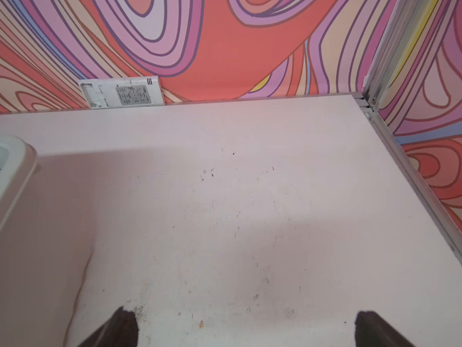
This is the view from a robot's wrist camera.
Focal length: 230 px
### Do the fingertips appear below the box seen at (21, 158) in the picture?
Yes.

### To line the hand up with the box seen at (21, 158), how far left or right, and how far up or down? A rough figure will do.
In the wrist camera view, aligning the jaws with the box seen at (21, 158) takes a move of 7 in to the left and 1 in up.

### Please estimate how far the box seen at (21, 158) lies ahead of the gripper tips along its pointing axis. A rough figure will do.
The approach depth from the fingertips to the box seen at (21, 158) is about 4 in.

